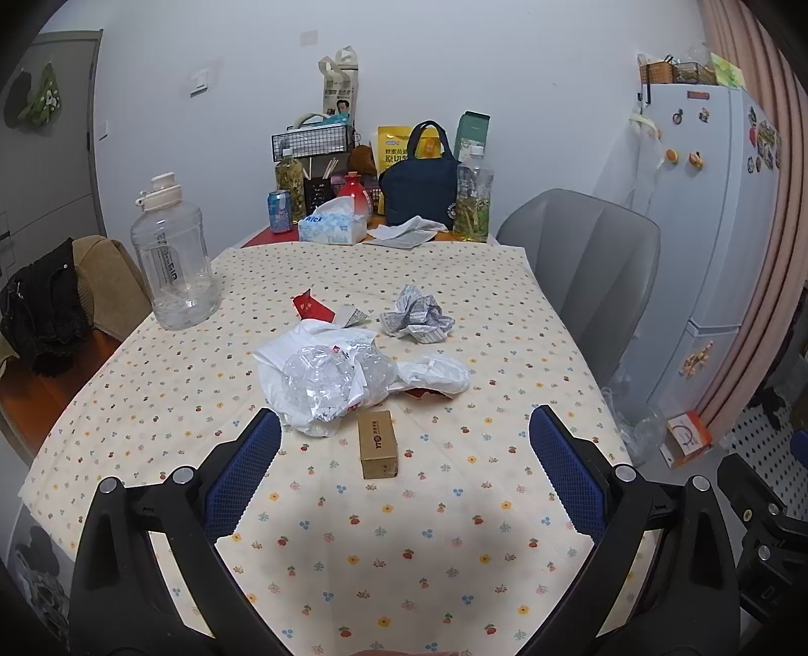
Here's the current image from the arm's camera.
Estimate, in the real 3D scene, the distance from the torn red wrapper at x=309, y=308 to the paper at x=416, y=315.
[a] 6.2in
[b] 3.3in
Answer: a
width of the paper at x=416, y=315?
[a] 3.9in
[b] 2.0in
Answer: b
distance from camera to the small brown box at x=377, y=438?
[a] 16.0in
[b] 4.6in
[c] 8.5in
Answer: c
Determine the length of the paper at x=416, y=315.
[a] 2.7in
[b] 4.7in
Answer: a
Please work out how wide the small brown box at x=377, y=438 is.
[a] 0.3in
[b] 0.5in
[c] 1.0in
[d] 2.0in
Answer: c
